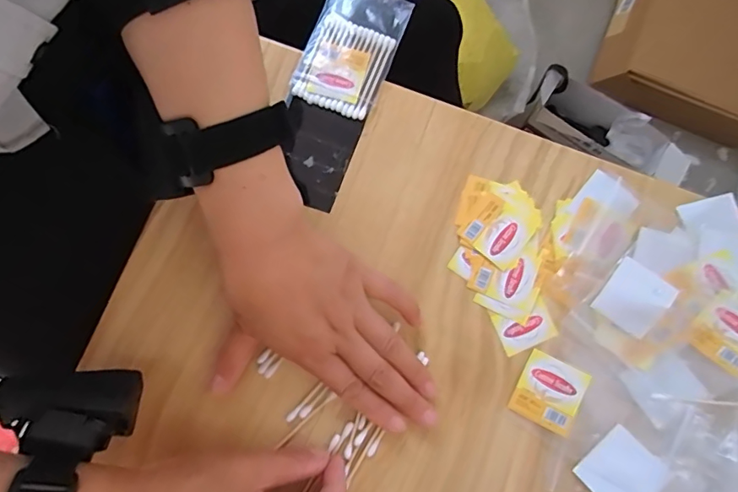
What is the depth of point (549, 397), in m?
0.327
